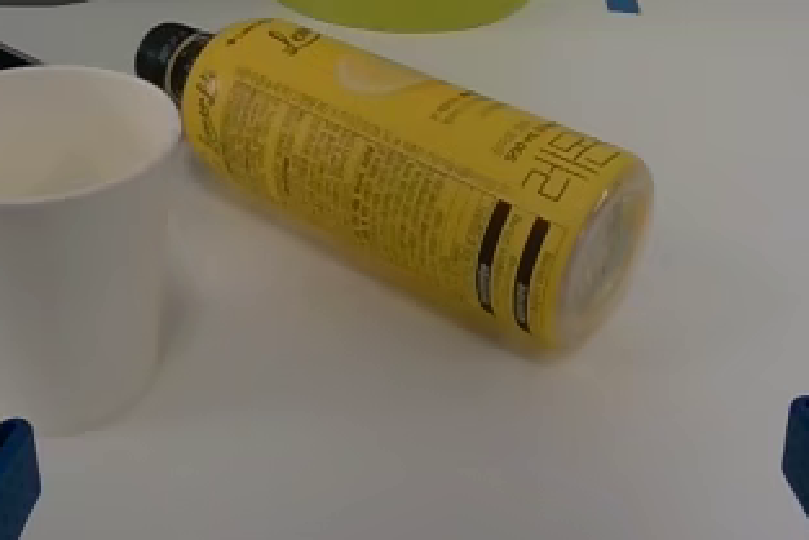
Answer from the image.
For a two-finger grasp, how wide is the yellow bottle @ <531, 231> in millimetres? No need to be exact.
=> ~64 mm
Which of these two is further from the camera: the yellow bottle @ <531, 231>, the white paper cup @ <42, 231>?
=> The yellow bottle
